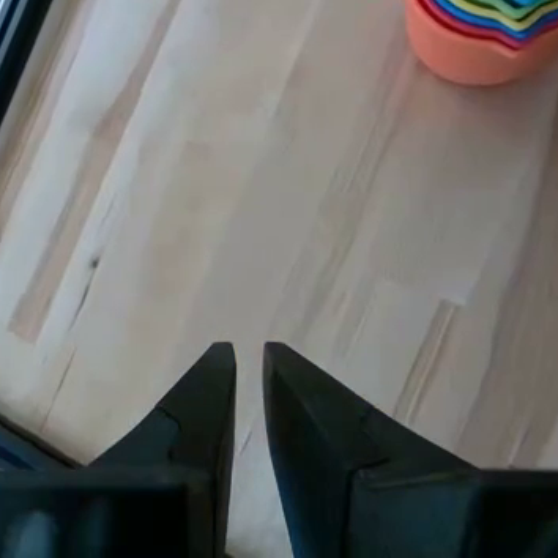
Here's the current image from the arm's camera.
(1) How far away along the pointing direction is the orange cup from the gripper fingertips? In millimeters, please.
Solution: Estimated 159 mm.
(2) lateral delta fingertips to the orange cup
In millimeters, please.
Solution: Should be 112 mm right.
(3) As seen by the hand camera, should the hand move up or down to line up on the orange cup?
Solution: Go up.
